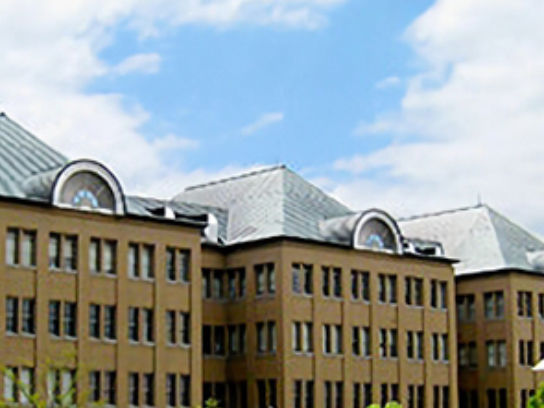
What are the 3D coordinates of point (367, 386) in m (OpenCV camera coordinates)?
(5.70, 10.95, 80.12)

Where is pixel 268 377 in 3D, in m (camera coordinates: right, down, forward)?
(-0.20, 9.85, 75.33)

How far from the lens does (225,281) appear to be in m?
78.8

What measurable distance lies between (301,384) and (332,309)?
501cm

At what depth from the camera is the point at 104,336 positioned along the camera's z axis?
212ft

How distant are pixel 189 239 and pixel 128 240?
14.4 ft

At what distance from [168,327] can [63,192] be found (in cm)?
957

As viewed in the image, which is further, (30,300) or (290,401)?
(290,401)

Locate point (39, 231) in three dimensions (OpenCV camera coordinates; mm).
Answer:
(-10900, 1269, 61566)

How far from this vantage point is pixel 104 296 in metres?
64.6

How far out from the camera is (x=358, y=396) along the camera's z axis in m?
79.5

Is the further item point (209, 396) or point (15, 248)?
point (209, 396)

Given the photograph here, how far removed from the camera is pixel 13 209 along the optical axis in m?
60.5

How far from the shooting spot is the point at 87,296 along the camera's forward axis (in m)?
63.7

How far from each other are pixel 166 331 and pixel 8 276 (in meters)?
10.8

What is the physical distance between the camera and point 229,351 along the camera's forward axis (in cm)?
7837

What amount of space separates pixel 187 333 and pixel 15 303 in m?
11.6

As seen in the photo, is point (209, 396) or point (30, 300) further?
point (209, 396)

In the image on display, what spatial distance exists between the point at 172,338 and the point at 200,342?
195cm

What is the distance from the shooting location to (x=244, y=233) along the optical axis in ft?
258

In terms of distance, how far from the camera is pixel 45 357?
199 ft
